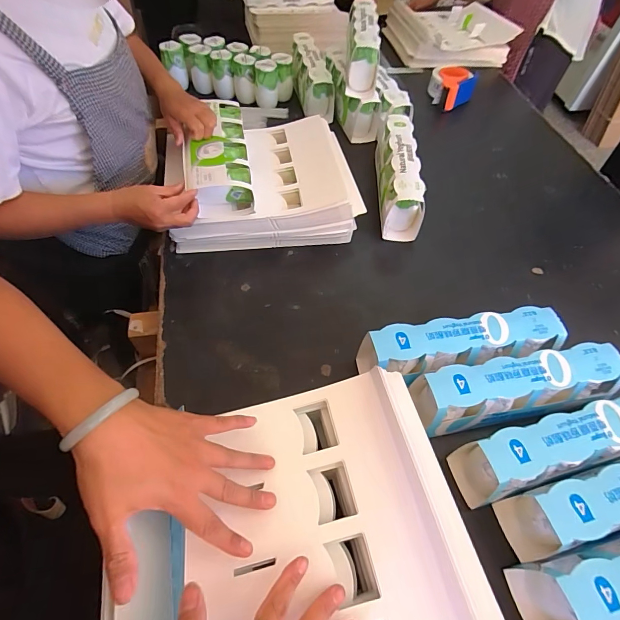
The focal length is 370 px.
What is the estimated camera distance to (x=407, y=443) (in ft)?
1.185

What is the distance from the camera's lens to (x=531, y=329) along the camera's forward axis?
49.4 cm

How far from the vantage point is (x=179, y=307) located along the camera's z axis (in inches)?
23.10

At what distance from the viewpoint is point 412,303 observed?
0.626 m

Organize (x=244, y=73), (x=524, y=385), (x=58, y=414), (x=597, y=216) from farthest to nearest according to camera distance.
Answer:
(x=244, y=73)
(x=597, y=216)
(x=524, y=385)
(x=58, y=414)

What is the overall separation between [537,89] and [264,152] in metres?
1.160

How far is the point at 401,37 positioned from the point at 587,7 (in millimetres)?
539

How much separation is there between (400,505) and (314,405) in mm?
129

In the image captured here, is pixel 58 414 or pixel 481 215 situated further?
pixel 481 215

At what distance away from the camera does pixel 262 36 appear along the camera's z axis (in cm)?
104.5

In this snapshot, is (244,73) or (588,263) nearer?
(588,263)

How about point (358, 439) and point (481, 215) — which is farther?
point (481, 215)

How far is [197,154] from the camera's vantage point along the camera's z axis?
0.610 meters

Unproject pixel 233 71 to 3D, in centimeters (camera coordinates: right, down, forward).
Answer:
(-18.4, -56.7, 88.2)

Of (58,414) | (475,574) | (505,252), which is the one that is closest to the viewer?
(58,414)

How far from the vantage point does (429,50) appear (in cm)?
104.3

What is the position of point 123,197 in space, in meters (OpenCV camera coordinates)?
(-0.265, -0.159, 0.525)

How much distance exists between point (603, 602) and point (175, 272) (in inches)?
26.24

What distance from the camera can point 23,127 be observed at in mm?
481

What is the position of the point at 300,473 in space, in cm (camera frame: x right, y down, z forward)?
(-1.0, 16.6, 37.0)

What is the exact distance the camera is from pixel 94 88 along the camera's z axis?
1.671 ft

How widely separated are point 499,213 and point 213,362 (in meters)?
0.642

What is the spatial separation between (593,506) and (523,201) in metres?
0.625
